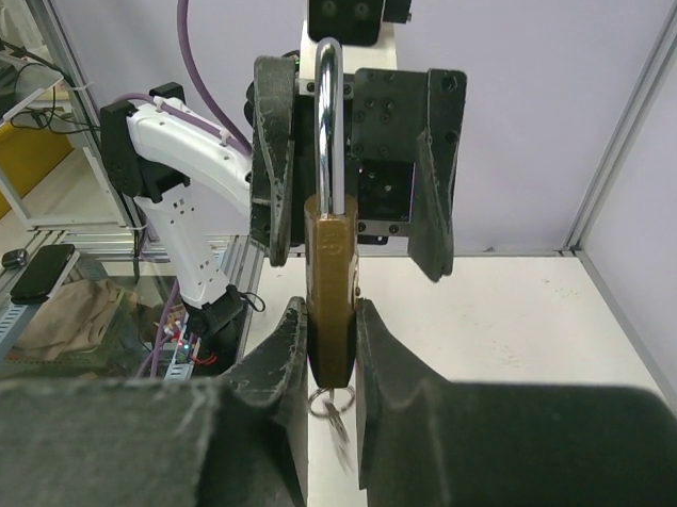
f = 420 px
Would you say the point at <335, 426> or the padlock at <331, 285> is farther from the camera?
Answer: the point at <335, 426>
what is distance of the point at <45, 338> to the camera
Answer: 0.972 m
How much distance separates the camera from the point at <71, 343>?
Answer: 0.964 m
Say which is nearer to the lens: the point at <555, 242> or the point at <289, 371>.
Answer: the point at <289, 371>
What's the length of the vector from the point at <335, 426> to the point at <45, 338>?
Answer: 0.769 m
Check whether the point at <490, 173> lies at a greater depth than the point at <154, 200>. True or false?
Answer: true
If you stretched a string from the point at <154, 200> straight to the padlock at <331, 285>, how long would it be?
Answer: 0.458 m
